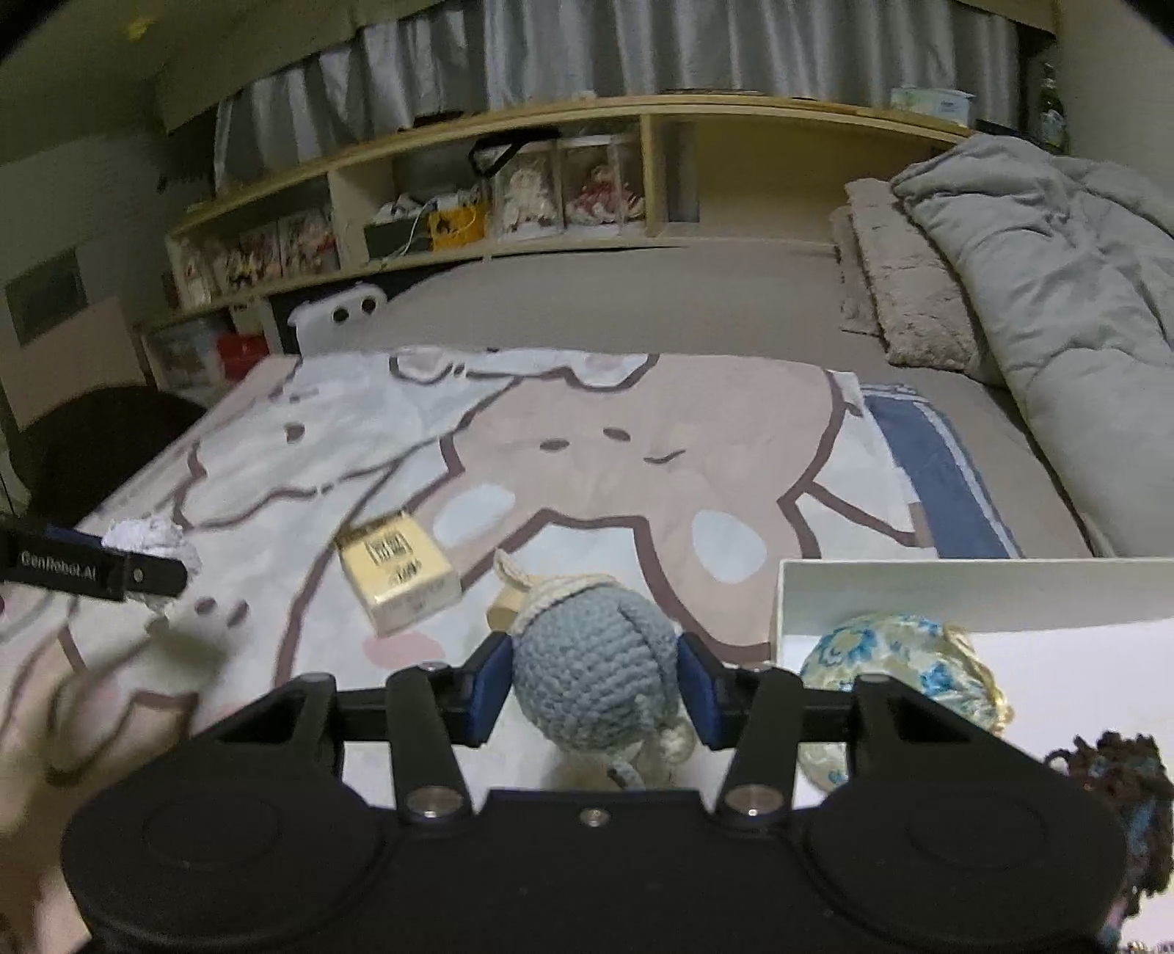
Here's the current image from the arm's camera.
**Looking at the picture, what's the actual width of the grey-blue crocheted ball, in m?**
About 0.041 m

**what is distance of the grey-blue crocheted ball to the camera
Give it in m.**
About 0.120 m

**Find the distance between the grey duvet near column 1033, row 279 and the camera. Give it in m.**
About 0.393 m

